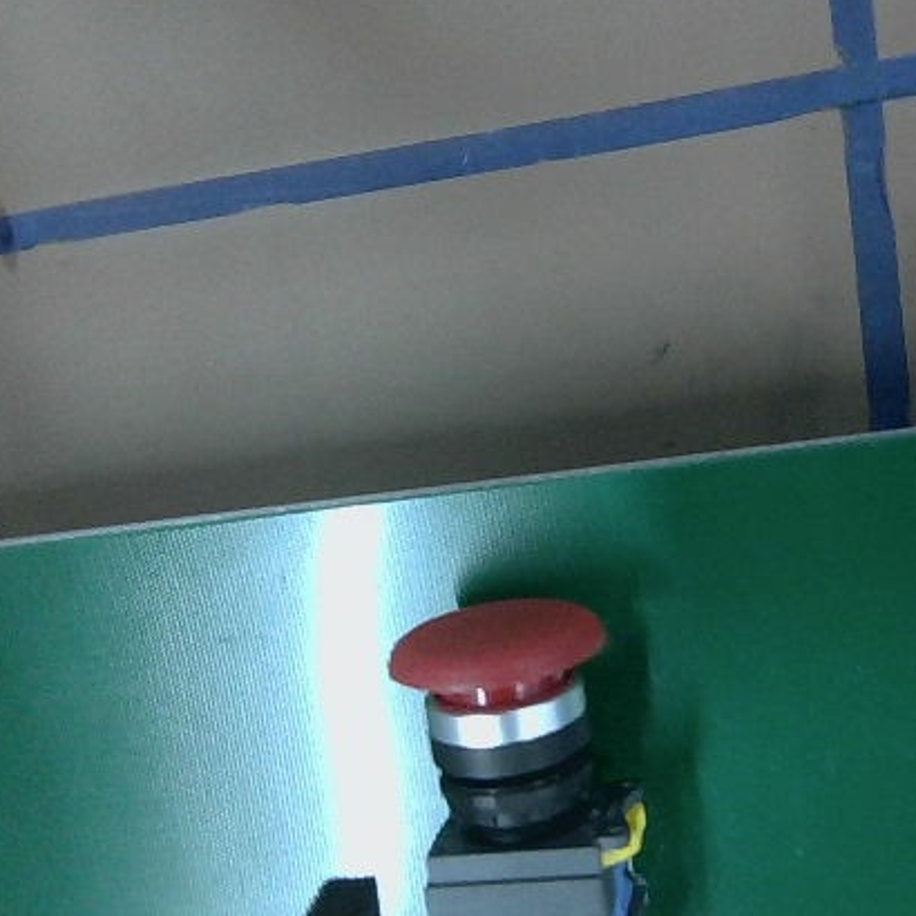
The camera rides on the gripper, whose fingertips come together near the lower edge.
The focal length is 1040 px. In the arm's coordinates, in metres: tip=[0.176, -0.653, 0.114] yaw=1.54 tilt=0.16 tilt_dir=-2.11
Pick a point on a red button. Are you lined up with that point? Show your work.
Red button: pixel (503, 655)
Spot straight below the gripper: (708, 805)
Offset right in the image ≈ -0.033 m
Offset up in the image ≈ 0.035 m
Image right, in the arm's axes = (cos(yaw), sin(yaw)) = (cos(1.54), sin(1.54)) = (0.031, 1.000)
Image up, in the arm's axes = (-sin(yaw), cos(yaw)) = (-1.000, 0.031)
Move = offset right × image right + offset up × image up = -0.033 × (0.031, 1.000) + 0.035 × (-1.000, 0.031) = (-0.036, -0.032) m
Target = tip + move = (0.176, -0.653) + (-0.036, -0.032) = (0.140, -0.685) m
Distance to move = √((-0.036)² + (-0.032)²) = 0.048 m
Lined up (within 0.02 m)? 0.048 ≥ 0.02, so no
